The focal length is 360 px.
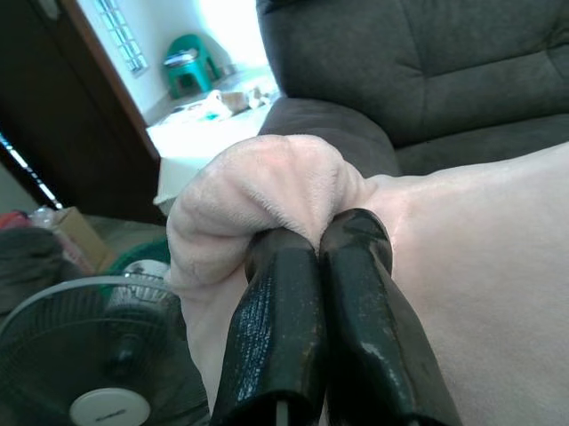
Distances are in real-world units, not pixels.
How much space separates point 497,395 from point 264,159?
0.270ft

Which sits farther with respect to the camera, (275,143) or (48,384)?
(48,384)

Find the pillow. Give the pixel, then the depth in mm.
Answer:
(462, 265), 102 mm

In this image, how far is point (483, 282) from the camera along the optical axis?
98mm

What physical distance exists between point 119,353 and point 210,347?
50.3 cm

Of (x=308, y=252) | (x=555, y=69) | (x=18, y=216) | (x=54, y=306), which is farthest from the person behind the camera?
(x=18, y=216)

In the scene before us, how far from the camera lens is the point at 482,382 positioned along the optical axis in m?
0.089

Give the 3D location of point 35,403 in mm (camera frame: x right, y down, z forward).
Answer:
(-337, 259, 485)

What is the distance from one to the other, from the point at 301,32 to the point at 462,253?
29.66 inches

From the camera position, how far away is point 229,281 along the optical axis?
11.7 cm

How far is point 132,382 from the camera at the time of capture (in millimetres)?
503

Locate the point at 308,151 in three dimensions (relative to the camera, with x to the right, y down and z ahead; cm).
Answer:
(0.6, -1.6, 9.8)

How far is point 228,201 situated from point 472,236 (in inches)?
2.79

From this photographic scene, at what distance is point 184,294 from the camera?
0.125 metres

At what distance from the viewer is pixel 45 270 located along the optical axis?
2.045 feet

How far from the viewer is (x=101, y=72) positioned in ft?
3.551

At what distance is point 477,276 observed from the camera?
0.099m

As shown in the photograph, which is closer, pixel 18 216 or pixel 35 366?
pixel 35 366
